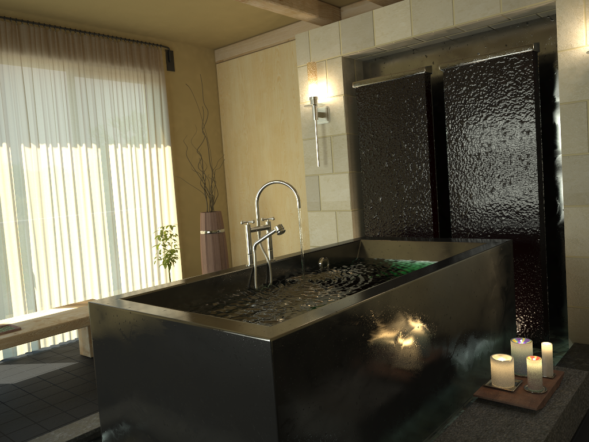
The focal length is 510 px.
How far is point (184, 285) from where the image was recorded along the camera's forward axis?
2430 millimetres

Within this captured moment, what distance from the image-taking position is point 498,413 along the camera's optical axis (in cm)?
207

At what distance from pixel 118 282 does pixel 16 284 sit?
0.85 m

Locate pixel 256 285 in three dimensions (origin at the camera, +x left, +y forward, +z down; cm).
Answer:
(21, 275, 39)

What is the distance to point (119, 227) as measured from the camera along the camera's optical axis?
4581mm

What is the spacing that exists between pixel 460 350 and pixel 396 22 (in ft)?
7.87

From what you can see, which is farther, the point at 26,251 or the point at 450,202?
the point at 26,251

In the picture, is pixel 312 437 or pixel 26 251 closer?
pixel 312 437

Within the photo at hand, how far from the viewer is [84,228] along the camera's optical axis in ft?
14.2

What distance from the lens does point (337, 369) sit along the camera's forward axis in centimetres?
171

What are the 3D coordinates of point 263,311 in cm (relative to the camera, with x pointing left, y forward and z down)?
(14, 223, 43)

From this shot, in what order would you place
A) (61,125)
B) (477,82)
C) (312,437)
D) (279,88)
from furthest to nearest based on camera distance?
1. (279,88)
2. (61,125)
3. (477,82)
4. (312,437)

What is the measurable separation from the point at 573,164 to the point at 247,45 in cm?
331

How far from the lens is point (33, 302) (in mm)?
3993

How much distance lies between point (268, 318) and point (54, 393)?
1829mm

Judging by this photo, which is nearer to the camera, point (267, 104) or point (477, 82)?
point (477, 82)

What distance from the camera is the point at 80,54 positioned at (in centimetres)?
431

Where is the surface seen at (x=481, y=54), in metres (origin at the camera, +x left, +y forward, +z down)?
(-1.23, 3.35, -1.04)

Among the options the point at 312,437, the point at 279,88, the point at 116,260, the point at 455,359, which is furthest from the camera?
the point at 279,88

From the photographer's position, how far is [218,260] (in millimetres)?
4443

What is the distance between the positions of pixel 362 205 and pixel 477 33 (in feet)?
5.10

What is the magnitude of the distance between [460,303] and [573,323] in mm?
1149

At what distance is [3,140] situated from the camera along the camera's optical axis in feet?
12.7
